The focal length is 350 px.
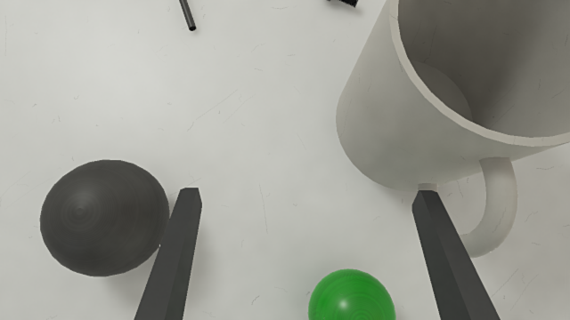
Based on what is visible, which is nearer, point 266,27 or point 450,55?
point 450,55

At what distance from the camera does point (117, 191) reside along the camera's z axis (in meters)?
0.15

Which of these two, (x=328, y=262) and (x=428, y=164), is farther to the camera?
(x=328, y=262)

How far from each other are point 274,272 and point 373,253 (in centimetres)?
5.8

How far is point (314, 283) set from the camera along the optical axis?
0.20m

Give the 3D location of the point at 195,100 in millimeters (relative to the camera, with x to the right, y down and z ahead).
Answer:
(-56, -38, 221)

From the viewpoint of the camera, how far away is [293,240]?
0.20 meters

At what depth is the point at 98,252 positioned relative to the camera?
0.15 metres

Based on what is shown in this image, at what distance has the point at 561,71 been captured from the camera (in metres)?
0.15

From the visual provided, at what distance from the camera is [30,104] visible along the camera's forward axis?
0.708 ft

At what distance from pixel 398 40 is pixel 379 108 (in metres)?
0.03

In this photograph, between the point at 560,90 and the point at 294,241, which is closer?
the point at 560,90

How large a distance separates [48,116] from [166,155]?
0.08m

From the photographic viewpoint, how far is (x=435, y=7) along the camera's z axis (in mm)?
178

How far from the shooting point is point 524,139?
115 mm

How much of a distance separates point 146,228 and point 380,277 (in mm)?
129

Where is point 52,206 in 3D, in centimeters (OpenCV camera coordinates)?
(-9.9, 2.0, 15.1)
